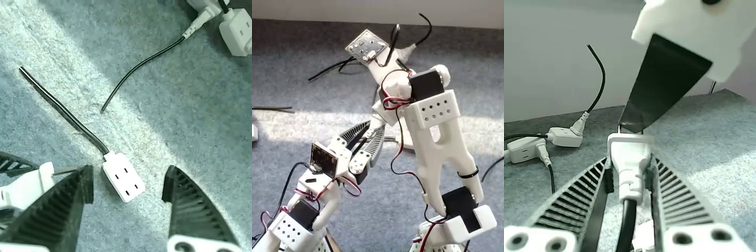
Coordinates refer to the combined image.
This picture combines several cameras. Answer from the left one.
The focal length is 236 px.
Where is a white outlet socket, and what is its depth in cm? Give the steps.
Position in the image: (122, 179)
Edges: (108, 152), (136, 196)
Apparent size = √((136 − 108)² + (196 − 152)²) = 52 px
Physical size ≈ 5.6 cm
Distance = focal length × physical size / apparent size = 236 × 5.6 / 52 = 25.4 cm
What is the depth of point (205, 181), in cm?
29.2
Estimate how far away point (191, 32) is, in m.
0.266
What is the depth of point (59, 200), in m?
0.096
